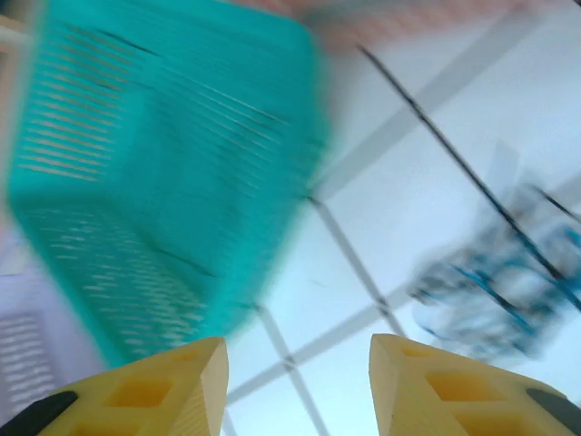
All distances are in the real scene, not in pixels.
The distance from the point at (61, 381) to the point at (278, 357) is 15.7 inches.
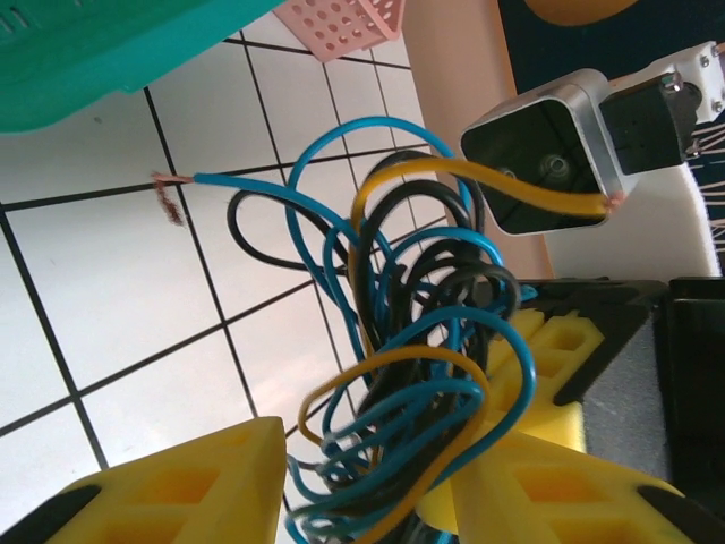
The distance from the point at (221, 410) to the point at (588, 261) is 9.6 inches.
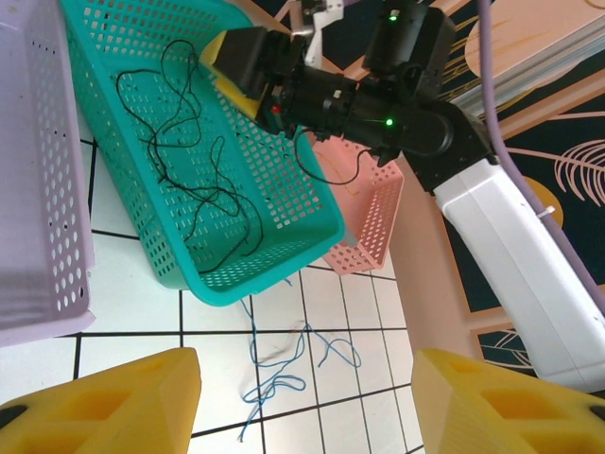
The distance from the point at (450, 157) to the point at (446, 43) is 4.2 inches.
